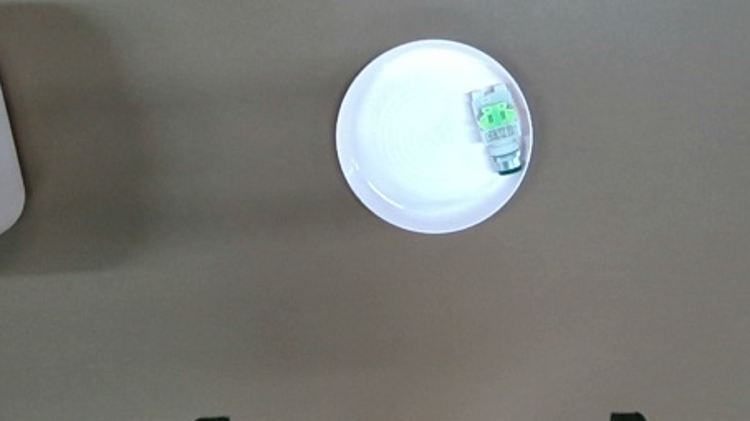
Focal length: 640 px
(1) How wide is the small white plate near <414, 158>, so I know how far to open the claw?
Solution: Just about 0.183 metres.
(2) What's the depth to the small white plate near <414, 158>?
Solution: It's roughly 0.619 metres from the lens.
